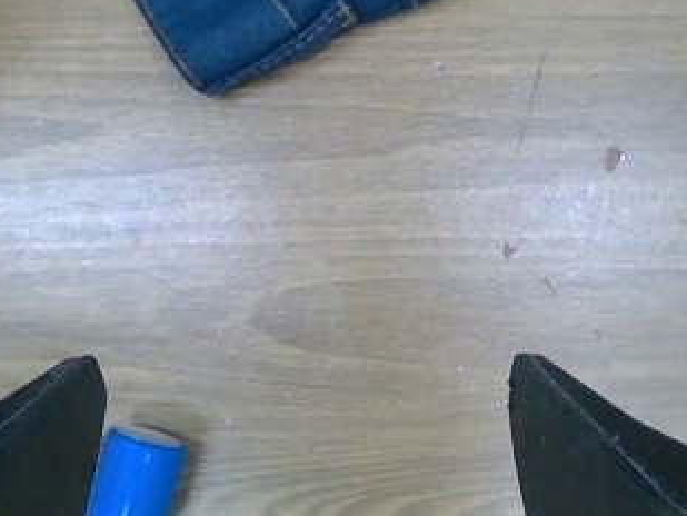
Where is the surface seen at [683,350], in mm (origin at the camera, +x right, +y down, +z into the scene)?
(115, 31, 295)

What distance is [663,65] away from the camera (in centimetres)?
29.9

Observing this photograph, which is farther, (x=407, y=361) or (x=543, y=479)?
(x=407, y=361)

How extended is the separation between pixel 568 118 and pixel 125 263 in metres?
0.164

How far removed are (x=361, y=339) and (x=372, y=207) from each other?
1.81 inches

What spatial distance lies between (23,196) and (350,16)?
0.444ft

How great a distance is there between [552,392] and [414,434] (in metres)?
0.182

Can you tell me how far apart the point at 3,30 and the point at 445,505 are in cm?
23.5

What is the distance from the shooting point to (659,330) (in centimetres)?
29.6

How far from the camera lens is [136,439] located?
0.941ft

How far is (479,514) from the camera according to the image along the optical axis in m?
0.299

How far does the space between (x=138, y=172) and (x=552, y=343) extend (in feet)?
0.518

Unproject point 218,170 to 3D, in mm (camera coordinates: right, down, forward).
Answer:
(-44, -31, 312)

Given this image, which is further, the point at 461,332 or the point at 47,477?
the point at 461,332

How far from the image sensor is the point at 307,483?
1.001 feet

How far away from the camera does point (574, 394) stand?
12.4 cm

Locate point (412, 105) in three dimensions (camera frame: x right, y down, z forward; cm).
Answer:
(2.4, -5.3, 30.6)

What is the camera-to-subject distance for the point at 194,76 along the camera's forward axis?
0.295 metres

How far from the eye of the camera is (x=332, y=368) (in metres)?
0.306

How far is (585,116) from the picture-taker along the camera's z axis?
0.987ft

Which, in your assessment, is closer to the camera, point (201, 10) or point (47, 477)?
point (47, 477)
